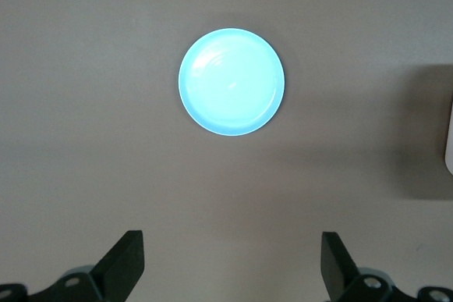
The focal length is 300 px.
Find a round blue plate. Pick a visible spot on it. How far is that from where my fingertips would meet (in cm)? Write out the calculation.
Where the fingertips would meet: at (232, 248), depth ≈ 16.4 cm
Round blue plate: at (231, 79), depth ≈ 53.9 cm
Forward = object depth - fingertip depth = 53.9 - 16.4 = 37.5 cm
Right of the fingertips ≈ -2.4 cm
Down from the fingertips ≈ -15.9 cm
Distance = √(forward² + right² + down²) = √(37.5² + (-2.4)² + (-15.9)²) = 40.8 cm
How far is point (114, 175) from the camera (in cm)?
58.3
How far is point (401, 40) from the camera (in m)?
0.53
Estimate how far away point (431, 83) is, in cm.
54.0
